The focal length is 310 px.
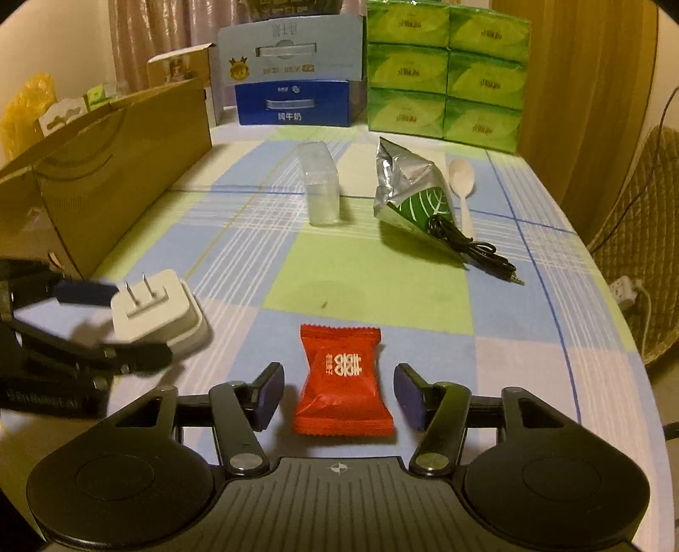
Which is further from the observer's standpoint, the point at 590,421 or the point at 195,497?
the point at 590,421

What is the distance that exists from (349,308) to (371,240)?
83 millimetres

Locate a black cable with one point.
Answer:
(471, 249)

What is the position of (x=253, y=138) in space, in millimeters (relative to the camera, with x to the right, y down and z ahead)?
(-141, -260, 487)

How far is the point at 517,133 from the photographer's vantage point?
41.8 cm

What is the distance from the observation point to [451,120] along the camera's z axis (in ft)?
1.455

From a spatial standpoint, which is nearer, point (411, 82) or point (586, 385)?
point (586, 385)

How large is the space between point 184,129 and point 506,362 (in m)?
0.468

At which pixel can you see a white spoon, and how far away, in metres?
[463, 187], 0.340 metres

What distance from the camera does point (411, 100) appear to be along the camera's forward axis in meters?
0.441

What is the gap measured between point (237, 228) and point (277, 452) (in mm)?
218

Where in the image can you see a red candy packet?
[344, 380]

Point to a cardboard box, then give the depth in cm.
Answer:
(106, 183), 24.7 cm

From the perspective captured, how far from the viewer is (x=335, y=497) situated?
4.8 centimetres

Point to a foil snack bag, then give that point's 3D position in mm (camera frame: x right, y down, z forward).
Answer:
[408,191], at (61, -84, 255)

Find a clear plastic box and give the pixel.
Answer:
(319,189)

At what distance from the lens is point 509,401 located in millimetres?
75

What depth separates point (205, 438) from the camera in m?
0.134

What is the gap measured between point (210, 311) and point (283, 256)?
0.256ft

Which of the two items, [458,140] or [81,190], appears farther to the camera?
[458,140]

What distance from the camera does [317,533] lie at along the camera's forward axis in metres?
0.040

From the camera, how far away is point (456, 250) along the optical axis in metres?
0.245

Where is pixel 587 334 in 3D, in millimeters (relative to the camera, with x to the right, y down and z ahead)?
(198, 35, 189)
